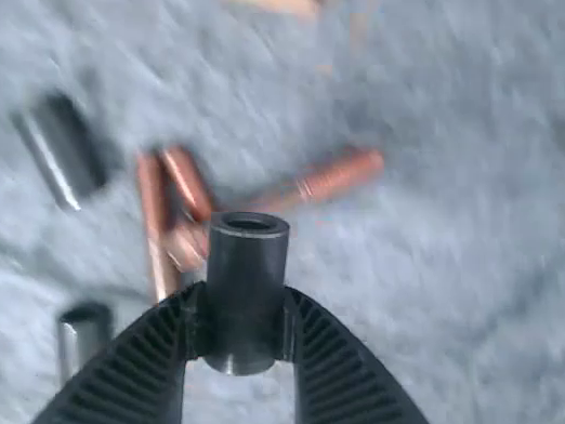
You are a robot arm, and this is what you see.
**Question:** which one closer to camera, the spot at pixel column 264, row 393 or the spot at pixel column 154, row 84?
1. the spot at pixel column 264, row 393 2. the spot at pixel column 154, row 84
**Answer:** 2

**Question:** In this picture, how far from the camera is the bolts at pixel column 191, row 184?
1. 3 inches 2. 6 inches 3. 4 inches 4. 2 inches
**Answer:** 2

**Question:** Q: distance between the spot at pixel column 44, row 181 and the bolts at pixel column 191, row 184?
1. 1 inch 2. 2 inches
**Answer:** 2

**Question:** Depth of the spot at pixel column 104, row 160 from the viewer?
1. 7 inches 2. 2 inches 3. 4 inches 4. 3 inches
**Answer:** 1

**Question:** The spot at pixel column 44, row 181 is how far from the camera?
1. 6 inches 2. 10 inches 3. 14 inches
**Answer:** 1

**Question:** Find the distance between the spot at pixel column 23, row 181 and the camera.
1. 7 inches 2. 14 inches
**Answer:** 1

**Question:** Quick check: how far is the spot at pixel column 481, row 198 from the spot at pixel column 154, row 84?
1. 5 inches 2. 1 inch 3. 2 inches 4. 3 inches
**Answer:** 1

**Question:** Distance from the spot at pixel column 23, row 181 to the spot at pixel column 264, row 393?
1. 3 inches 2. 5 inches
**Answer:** 2

